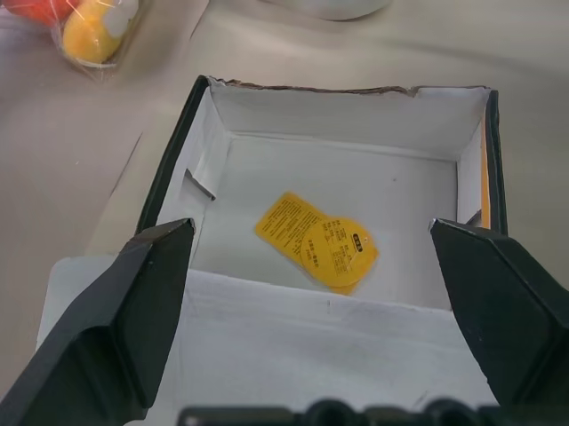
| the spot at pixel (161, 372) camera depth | 2.9 in |
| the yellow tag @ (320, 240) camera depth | 8.5 in |
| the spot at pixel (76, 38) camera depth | 11.6 in |
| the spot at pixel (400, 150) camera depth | 9.4 in |
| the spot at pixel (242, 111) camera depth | 9.4 in |
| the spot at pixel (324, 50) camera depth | 11.6 in |
